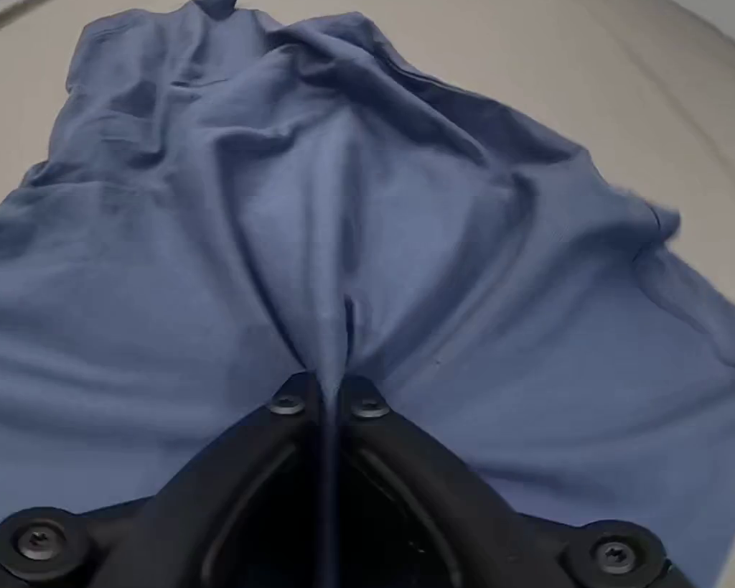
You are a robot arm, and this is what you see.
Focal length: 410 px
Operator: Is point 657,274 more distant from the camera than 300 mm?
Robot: no
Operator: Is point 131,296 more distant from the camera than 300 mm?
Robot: no
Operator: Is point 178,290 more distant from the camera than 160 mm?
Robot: no
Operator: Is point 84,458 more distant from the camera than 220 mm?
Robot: no
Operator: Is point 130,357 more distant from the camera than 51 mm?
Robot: yes
